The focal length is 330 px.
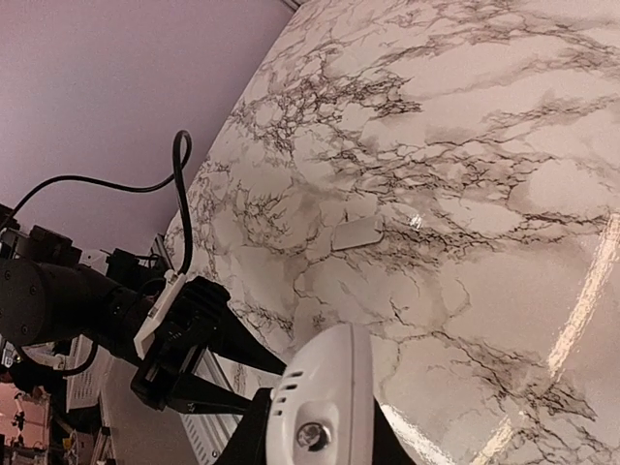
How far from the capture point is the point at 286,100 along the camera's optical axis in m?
0.551

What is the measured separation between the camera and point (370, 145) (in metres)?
0.353

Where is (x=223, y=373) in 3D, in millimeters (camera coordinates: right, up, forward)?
(-102, -186, 398)

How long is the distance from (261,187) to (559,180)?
39.6 cm

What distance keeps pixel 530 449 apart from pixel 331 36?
0.625m

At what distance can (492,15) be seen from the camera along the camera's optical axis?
27.7 cm

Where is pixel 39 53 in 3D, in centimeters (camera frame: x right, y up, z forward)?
(-59.3, 39.7, 51.4)

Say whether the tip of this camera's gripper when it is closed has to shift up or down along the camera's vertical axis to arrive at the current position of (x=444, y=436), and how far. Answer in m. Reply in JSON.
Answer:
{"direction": "down", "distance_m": 0.092}

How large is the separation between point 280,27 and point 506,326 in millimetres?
900

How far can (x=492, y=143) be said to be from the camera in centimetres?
24.2

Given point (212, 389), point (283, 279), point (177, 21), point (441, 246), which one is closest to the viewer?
point (212, 389)

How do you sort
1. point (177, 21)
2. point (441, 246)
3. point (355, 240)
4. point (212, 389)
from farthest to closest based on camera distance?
point (177, 21) > point (355, 240) > point (441, 246) > point (212, 389)

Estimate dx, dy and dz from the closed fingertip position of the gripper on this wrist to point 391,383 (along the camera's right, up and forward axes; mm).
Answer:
(67, -68, 142)

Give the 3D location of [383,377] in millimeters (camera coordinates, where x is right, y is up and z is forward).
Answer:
(64, -117, 243)

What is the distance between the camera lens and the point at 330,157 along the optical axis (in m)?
0.398

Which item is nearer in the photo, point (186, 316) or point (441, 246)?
point (186, 316)

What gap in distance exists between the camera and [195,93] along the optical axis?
2.467 feet

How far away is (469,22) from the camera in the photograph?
0.986ft

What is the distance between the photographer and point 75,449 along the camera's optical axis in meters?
1.534

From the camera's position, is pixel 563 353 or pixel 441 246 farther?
pixel 441 246

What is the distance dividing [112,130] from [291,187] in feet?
1.723

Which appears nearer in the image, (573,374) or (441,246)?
(573,374)

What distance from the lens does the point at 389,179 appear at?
12.42 inches

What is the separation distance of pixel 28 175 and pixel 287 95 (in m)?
0.628

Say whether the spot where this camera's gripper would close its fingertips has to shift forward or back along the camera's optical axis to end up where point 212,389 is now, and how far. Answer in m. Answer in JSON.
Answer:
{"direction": "forward", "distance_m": 0.119}

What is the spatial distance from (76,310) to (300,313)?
21.7 cm

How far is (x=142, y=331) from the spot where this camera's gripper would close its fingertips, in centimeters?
13.8
